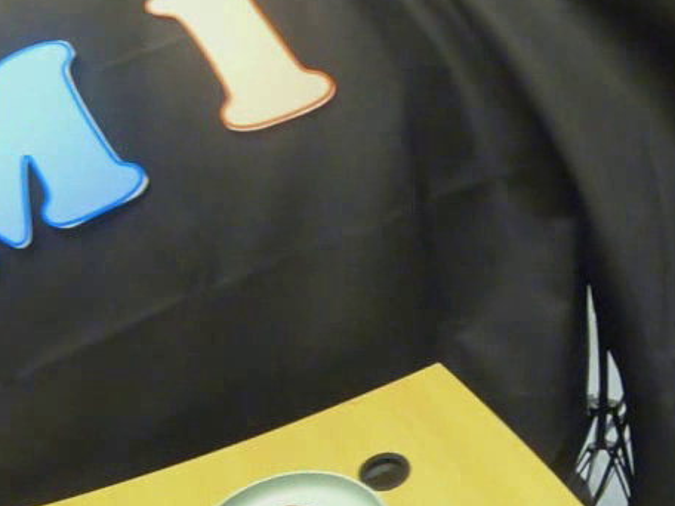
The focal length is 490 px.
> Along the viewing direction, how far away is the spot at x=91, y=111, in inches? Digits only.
21.1
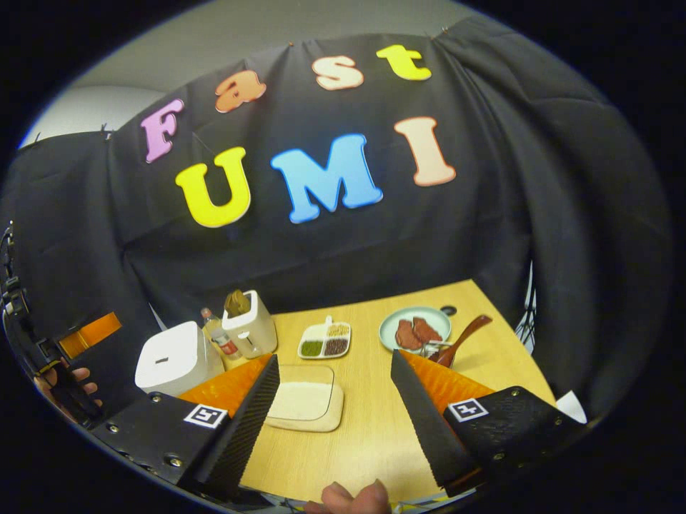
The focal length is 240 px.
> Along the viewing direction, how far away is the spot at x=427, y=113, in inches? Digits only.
26.0
